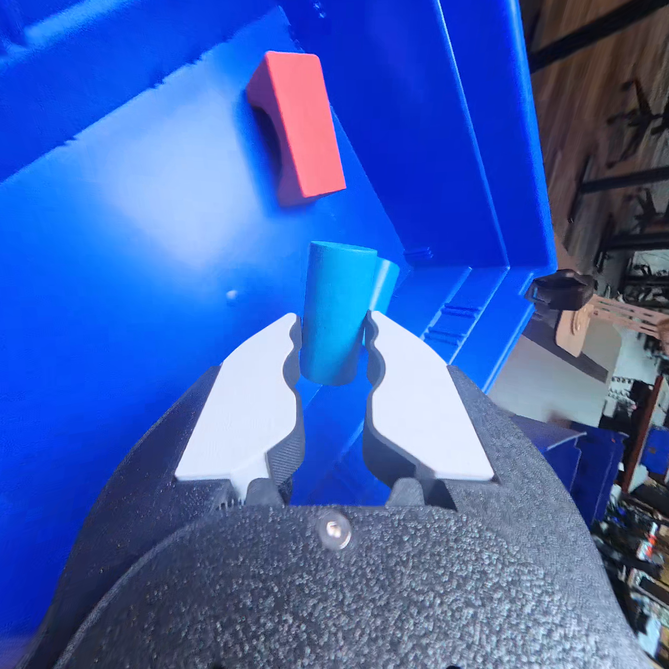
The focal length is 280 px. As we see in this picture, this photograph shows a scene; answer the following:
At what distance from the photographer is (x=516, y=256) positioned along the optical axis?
18.6 centimetres

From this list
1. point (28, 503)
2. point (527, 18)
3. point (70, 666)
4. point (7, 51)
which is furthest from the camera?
point (527, 18)

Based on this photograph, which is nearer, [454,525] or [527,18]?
[454,525]

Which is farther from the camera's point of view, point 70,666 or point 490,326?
point 490,326

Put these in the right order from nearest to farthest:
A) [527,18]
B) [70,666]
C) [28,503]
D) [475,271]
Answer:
[70,666]
[28,503]
[475,271]
[527,18]

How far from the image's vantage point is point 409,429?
7.2 cm

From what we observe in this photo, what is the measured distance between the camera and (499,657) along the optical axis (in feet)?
0.122

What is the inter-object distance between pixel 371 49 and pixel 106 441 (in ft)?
0.791

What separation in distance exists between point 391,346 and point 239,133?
0.144 m

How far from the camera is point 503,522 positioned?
0.177 feet

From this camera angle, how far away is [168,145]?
0.447 feet

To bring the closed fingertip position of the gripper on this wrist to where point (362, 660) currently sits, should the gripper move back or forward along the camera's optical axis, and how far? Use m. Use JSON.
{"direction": "back", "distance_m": 0.107}

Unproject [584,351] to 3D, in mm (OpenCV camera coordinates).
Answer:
(687, 46, 772)

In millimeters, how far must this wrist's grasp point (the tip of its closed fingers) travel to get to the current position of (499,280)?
126

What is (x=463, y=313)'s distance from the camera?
0.187m

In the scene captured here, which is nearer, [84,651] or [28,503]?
[84,651]

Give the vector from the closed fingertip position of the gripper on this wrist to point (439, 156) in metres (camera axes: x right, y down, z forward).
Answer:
(0.062, -0.096, 0.021)

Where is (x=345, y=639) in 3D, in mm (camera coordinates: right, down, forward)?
(2, 42, 38)

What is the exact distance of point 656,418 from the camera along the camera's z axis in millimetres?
1878

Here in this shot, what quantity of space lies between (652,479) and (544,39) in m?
2.933

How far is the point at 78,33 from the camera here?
0.082 meters

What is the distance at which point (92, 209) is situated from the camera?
4.89 inches

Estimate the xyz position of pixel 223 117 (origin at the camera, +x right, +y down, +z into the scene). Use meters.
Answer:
(-0.058, -0.114, 0.147)

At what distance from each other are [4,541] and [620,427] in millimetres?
2919

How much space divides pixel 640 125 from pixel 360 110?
4021mm

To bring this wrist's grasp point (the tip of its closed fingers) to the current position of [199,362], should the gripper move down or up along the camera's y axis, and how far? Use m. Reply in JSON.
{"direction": "down", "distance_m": 0.024}

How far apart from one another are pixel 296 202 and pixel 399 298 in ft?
0.371
